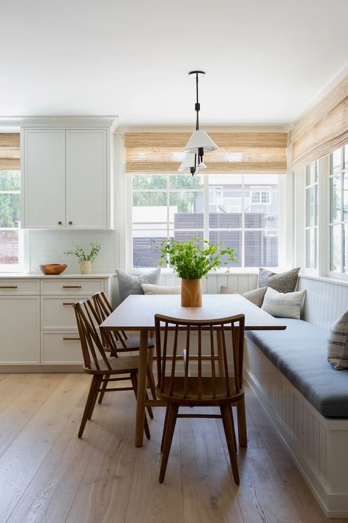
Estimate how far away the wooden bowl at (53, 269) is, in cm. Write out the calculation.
Endpoints: (39, 266), (67, 266)
Actual size ≈ 27.7 cm
Apparent size = 67 − 39 = 28 px
Focal length ≈ 450 px
Depth = focal length × actual size ÷ apparent size = 450 × 27.7 ÷ 28 = 445.2 cm
